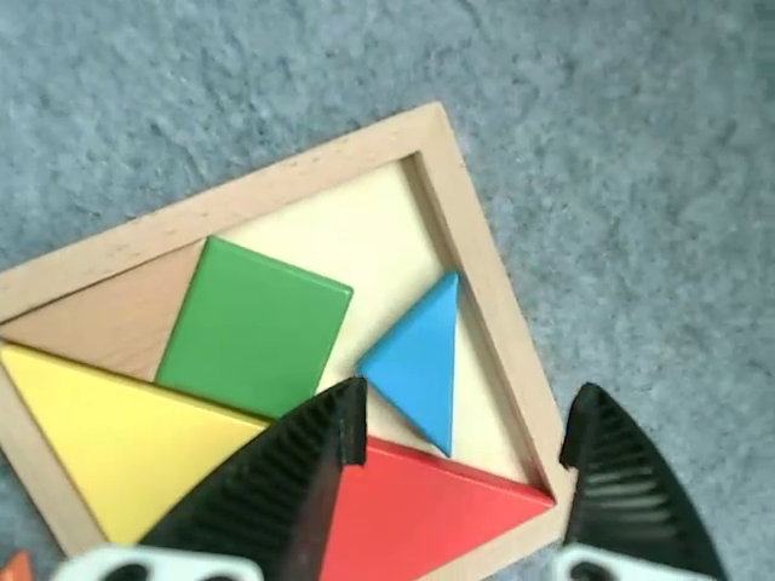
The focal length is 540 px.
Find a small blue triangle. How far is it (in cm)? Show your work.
Pixel: (409, 363)
Edges: (361, 360), (453, 364)
Apparent size = sqrt((453 - 361)^2 + (364 - 360)^2) = 92 px
Real size ≈ 2.3 cm
Depth = focal length * real size / apparent size = 540 * 2.3 / 92 = 13.5 cm
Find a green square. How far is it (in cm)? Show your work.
Pixel: (259, 320)
Edges: (182, 308), (326, 361)
Apparent size = sqrt((326 - 182)^2 + (361 - 308)^2) = 153 px
Real size ≈ 3.4 cm
Depth = focal length * real size / apparent size = 540 * 3.4 / 153 = 12.0 cm
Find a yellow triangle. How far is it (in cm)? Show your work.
Pixel: (136, 444)
Edges: (93, 512), (135, 381)
Apparent size = sqrt((135 - 93)^2 + (512 - 381)^2) = 138 px
Real size ≈ 3.1 cm
Depth = focal length * real size / apparent size = 540 * 3.1 / 138 = 12.1 cm
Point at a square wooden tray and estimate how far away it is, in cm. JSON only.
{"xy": [389, 187], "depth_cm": 13.6}
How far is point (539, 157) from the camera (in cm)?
14.6
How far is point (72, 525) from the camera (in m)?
0.124
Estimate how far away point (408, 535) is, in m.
0.140
